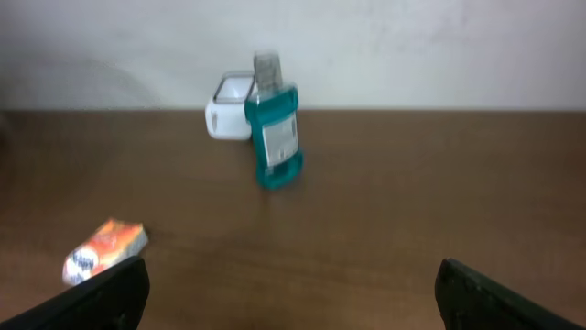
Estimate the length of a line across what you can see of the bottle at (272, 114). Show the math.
Physical size: about 18.0 cm
Endpoints: (267, 53), (278, 187)
Size in the image = sqrt((278 - 267)^2 + (187 - 53)^2) = 134 px
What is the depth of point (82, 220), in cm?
40.7
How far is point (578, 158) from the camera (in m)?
0.422
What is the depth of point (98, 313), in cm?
7.2
